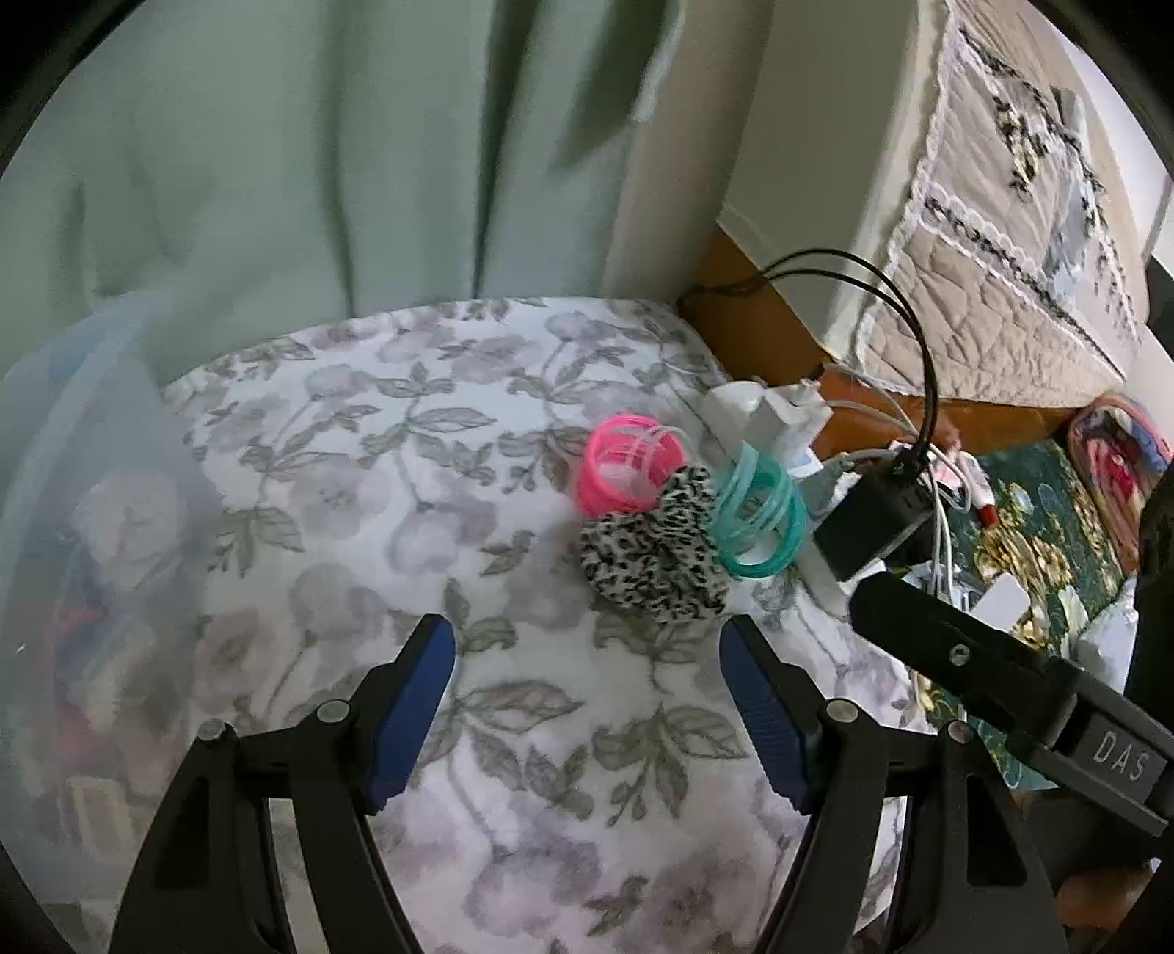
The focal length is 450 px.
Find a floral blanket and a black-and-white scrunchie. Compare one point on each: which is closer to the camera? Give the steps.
Floral blanket: pixel (588, 800), depth ≈ 17.9 cm
Black-and-white scrunchie: pixel (654, 561), depth ≈ 22.8 cm
Compare the depths: 17.9 < 22.8
Closer: floral blanket
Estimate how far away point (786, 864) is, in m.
0.159
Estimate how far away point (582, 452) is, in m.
0.299
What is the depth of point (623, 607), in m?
0.230
